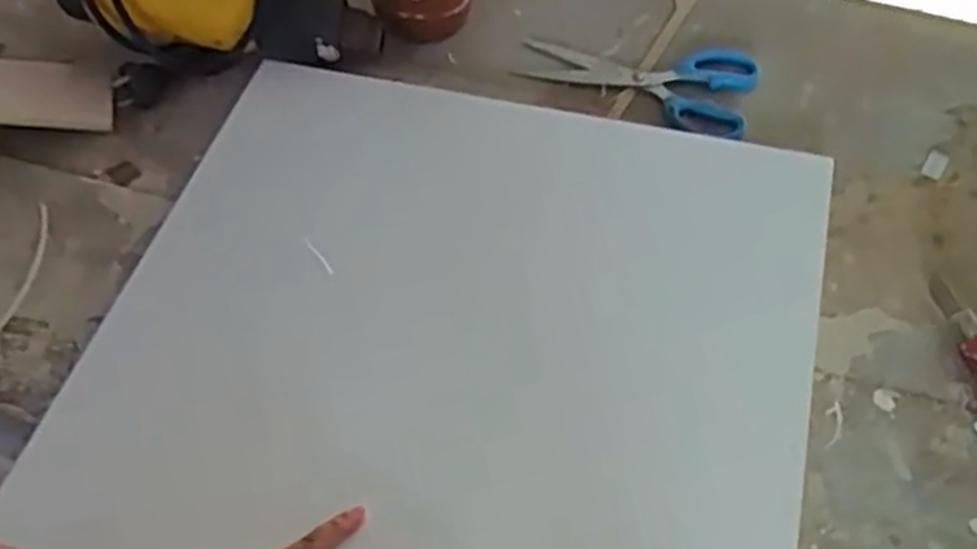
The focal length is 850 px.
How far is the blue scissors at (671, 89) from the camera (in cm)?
72.2
